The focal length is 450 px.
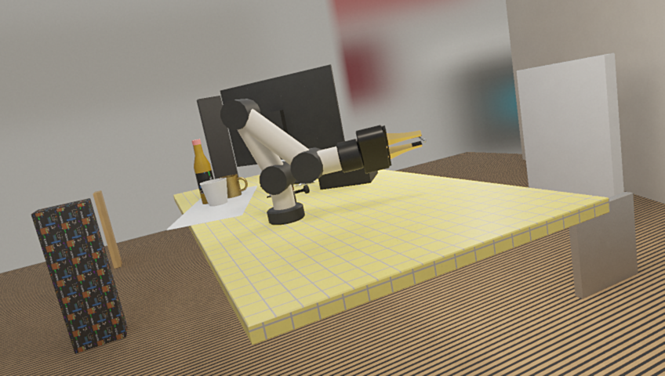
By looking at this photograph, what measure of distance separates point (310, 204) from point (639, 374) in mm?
1396

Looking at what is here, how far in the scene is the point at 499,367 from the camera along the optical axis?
1.837 meters

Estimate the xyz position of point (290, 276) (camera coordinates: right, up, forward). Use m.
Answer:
(-0.070, -0.148, 0.756)

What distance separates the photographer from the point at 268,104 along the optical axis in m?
1.751

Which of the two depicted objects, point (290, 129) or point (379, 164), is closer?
point (379, 164)

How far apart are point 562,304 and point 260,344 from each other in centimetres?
154.6

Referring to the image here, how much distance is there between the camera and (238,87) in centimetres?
179.7

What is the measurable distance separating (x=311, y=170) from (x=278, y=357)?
1.513 meters

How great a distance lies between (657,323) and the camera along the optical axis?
192.9 cm

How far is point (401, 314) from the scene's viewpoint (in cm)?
242.6

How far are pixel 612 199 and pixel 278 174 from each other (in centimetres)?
192.3

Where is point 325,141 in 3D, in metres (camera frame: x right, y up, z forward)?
(-0.025, 0.173, 1.676)

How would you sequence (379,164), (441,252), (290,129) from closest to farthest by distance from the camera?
(441,252) < (379,164) < (290,129)

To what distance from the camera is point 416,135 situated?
3.319 ft

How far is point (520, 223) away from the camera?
0.802 meters

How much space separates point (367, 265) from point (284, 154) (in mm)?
410

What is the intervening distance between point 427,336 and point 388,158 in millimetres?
1391

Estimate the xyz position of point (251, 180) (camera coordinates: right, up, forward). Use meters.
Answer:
(-0.365, 0.034, 2.028)

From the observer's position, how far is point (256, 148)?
1102 millimetres

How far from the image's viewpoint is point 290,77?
1.678 metres

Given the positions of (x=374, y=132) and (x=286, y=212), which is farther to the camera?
(x=286, y=212)

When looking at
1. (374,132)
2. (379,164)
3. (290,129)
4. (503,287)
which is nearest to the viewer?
(374,132)

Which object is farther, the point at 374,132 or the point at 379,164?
the point at 379,164
